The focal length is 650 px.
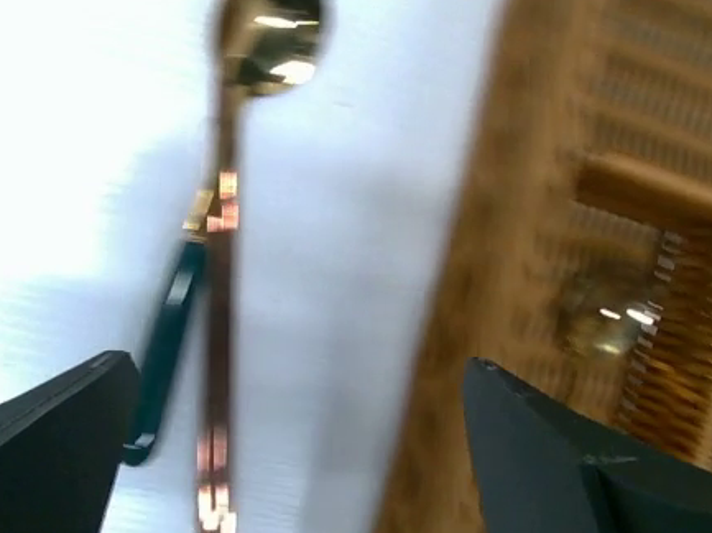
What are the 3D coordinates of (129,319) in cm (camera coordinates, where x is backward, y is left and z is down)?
(-22.7, 8.1, 1.9)

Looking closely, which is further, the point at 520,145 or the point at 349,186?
the point at 349,186

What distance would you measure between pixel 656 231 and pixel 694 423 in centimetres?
8.5

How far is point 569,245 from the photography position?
0.273 metres

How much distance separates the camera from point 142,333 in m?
0.228

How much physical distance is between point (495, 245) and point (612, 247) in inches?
3.55

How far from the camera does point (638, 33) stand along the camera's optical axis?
0.276 metres

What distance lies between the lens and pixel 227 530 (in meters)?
0.246

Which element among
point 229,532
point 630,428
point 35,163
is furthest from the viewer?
point 630,428

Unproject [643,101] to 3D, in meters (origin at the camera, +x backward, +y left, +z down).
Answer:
(-0.281, -0.121, -0.069)

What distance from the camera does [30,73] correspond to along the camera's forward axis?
0.209m

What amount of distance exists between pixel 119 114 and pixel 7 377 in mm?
99

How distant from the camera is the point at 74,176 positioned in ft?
0.710

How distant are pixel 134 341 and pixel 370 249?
96mm

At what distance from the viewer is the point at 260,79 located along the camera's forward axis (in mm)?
231

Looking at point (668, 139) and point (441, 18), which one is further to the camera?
point (668, 139)

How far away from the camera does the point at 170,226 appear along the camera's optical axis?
0.228 meters

